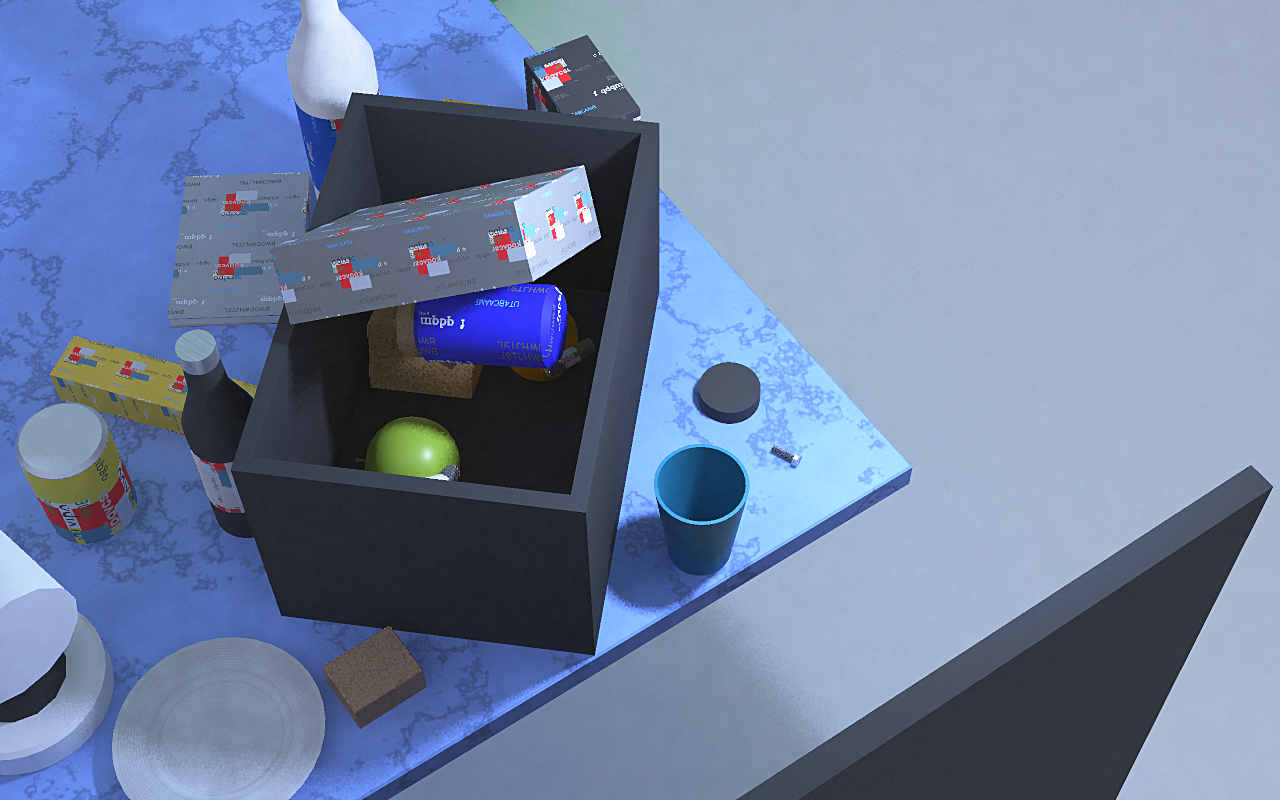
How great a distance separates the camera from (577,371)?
166.1 centimetres

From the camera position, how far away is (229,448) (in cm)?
146.1

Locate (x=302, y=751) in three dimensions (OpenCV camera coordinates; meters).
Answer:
(-0.261, 0.272, 1.445)

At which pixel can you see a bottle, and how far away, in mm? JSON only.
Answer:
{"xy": [214, 426], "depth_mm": 1444}

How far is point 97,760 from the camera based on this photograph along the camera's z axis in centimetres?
145.5

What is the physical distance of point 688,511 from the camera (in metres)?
1.557

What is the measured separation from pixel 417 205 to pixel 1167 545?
0.626 meters

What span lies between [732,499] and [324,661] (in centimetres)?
35.5

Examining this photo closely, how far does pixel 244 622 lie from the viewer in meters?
1.523

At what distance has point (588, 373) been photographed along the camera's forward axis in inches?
65.36

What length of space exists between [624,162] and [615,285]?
166 mm

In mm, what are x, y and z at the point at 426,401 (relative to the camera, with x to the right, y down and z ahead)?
(-188, 1, 1644)

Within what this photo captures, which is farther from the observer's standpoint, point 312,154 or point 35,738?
point 312,154

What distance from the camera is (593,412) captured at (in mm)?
1372

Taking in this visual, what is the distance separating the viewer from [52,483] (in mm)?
1484

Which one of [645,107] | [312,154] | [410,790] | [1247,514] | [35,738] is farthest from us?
[645,107]

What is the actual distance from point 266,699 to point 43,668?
7.09 inches

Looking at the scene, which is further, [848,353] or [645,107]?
[645,107]

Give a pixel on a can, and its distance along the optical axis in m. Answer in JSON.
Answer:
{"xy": [76, 473], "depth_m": 1.481}
